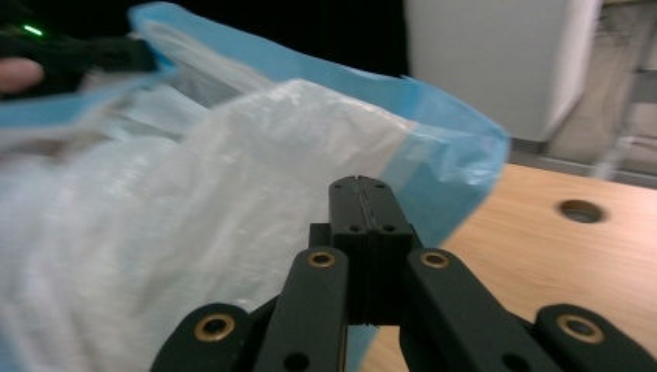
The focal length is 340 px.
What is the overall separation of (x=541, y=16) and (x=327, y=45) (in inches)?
36.67

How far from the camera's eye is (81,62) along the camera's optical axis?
0.238 m

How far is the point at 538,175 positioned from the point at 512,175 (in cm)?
3.4

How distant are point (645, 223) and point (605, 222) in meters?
0.037

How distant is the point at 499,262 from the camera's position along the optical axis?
358mm

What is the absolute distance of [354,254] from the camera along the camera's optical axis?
7.9 cm

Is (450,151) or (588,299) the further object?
(588,299)

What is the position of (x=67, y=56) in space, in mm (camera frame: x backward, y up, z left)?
(-233, 90, 181)

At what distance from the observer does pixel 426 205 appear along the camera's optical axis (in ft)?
0.451

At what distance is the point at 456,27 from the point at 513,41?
0.896 feet

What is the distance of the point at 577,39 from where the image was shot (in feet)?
5.420

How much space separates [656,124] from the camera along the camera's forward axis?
176.3 cm

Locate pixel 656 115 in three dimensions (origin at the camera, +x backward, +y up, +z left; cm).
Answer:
(-184.3, 38.5, -180.4)

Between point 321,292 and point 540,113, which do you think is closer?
point 321,292

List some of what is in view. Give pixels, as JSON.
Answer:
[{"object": "bag", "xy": [192, 233]}]

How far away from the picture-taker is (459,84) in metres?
1.781

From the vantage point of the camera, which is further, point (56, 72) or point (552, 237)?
point (552, 237)

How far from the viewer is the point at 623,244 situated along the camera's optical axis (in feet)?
1.155
